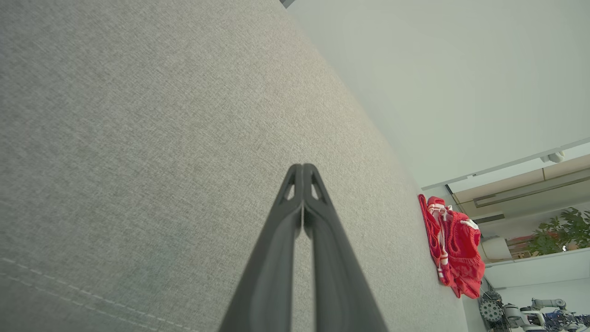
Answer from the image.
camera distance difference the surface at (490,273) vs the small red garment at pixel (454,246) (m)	2.080
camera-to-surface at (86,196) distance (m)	0.116
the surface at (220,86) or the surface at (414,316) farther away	surface at (414,316)
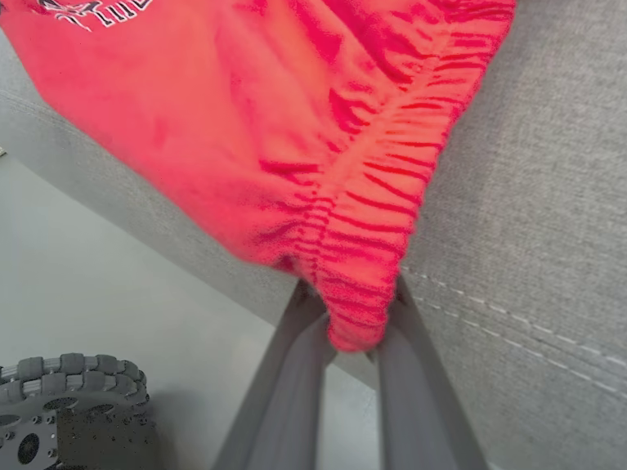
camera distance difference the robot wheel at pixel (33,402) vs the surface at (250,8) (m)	0.224
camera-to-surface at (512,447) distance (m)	0.130
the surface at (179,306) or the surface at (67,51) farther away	surface at (179,306)
